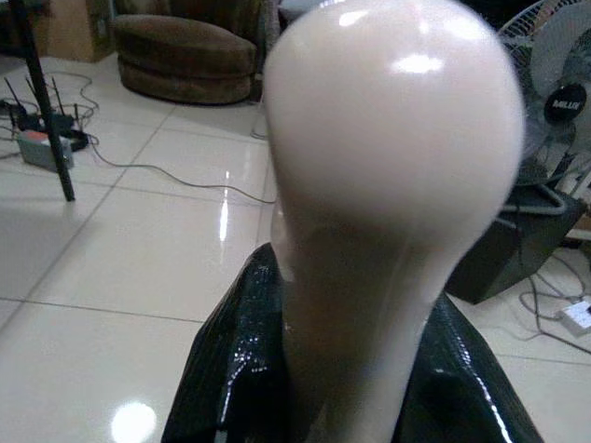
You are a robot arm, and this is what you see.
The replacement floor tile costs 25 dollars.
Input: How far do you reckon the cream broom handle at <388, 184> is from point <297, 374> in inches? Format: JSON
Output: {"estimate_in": 1.3}
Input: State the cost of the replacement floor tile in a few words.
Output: 25 dollars
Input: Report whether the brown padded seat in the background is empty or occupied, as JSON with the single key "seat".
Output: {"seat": "empty"}
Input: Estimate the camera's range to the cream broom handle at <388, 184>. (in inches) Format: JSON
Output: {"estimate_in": 2.2}
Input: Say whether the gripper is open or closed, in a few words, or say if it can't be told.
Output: Can't tell from this view
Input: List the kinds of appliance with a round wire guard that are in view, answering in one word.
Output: Fan
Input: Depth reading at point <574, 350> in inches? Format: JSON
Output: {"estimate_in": 40.3}
